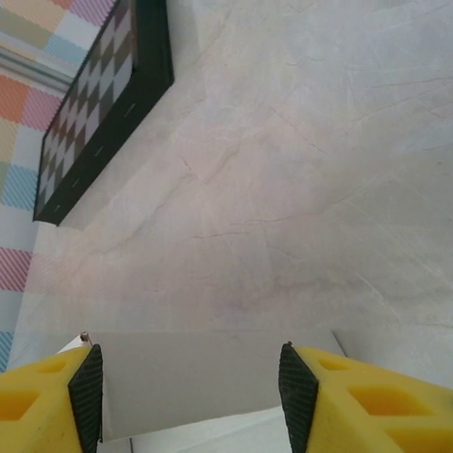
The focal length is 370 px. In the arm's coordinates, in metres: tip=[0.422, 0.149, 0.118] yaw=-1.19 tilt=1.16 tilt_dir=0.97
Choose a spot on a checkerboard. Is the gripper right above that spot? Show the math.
Checkerboard: at (102, 79)
Going straight down, the gripper lands at: (399, 373)
Offset right in the image: about -0.262 m
Offset up in the image: about 0.345 m
Image right, in the arm's axes = (cos(yaw), sin(yaw)) = (cos(-1.19), sin(-1.19)) = (0.372, -0.928)
Image up, in the arm's axes = (-sin(yaw), cos(yaw)) = (0.928, 0.372)
Move = offset right * image right + offset up * image up = -0.262 * (0.372, -0.928) + 0.345 * (0.928, 0.372) = (0.223, 0.371) m
New position = tip + move = (0.422, 0.149) + (0.223, 0.371) = (0.645, 0.520) m
Length of the move = sqrt(0.223^2 + 0.371^2) = 0.433 m
Lined up (within 0.02 m)? 0.433 >= 0.02, so no
